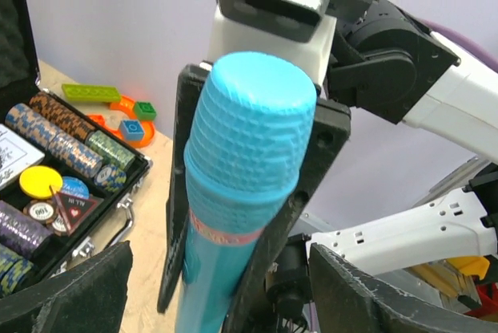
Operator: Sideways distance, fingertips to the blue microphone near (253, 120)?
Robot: 0.012 m right.
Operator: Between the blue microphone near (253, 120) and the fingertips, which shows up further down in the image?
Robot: The fingertips.
